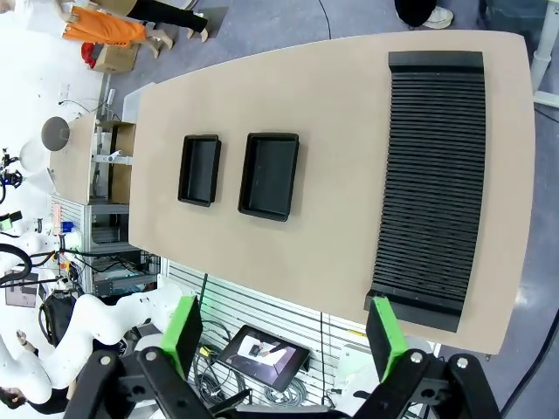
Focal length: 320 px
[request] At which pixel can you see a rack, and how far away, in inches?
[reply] <432, 183>, 19.4 inches
